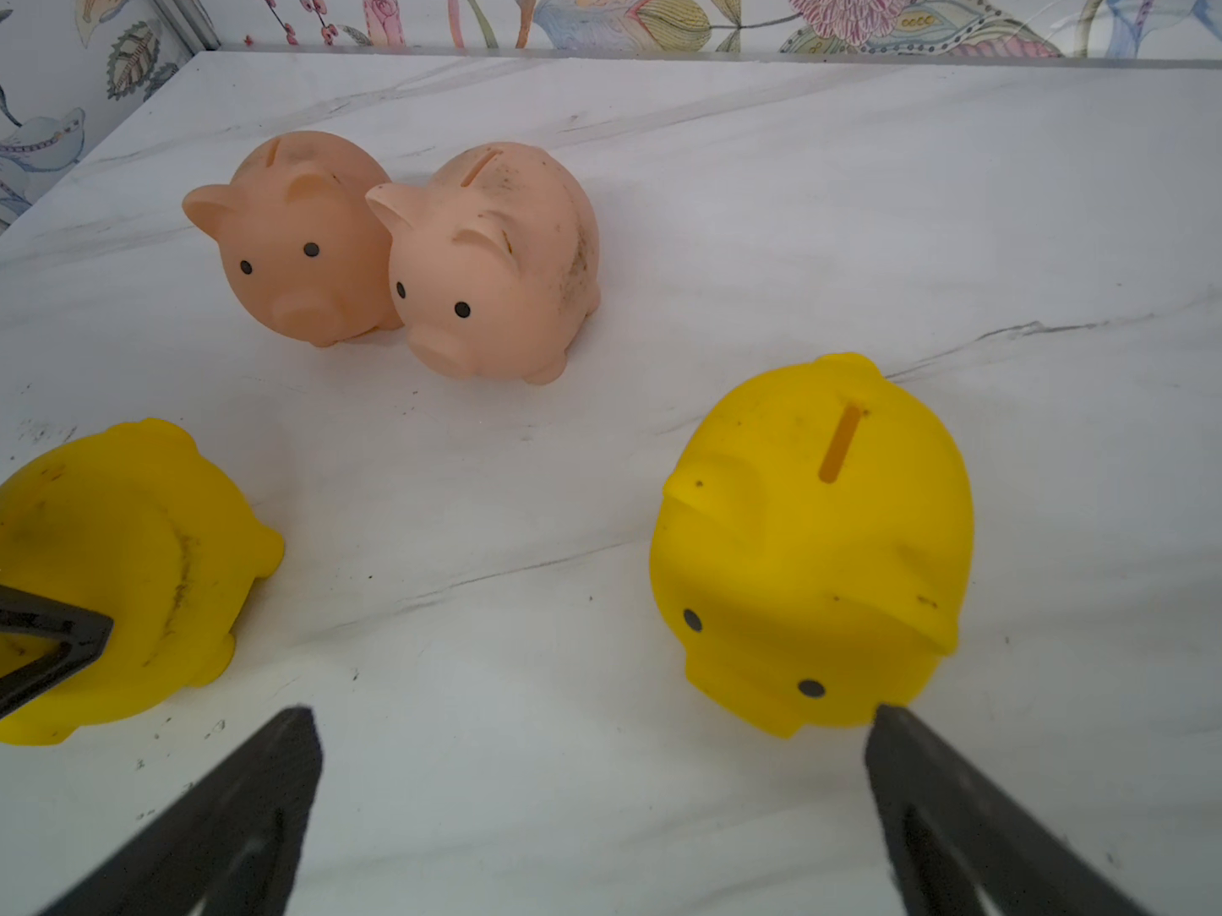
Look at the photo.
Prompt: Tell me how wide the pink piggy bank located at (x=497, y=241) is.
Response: Roughly 103 millimetres.

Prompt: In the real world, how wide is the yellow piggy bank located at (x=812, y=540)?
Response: 98 millimetres

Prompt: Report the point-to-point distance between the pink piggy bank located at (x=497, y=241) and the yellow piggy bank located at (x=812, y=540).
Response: approx 161 millimetres

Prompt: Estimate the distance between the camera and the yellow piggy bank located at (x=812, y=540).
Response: Maybe 151 millimetres.

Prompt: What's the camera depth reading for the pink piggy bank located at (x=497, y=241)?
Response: Around 234 millimetres.

